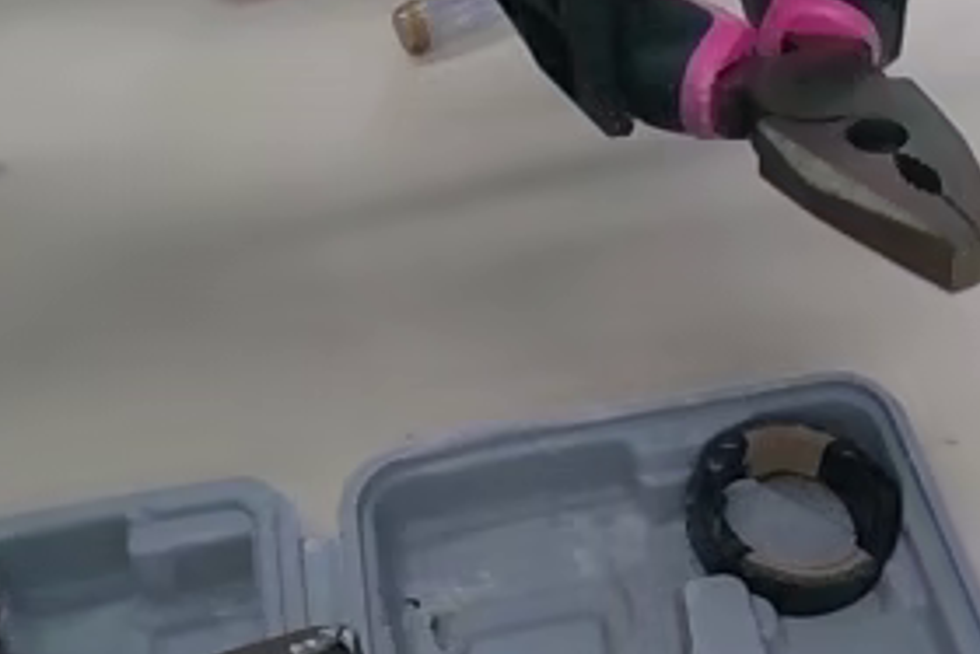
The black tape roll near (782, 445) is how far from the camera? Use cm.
around 29.7 cm

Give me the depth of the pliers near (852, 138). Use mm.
around 201 mm

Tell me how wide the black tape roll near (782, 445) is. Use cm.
around 4.4 cm

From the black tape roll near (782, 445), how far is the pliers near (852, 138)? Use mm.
around 104 mm

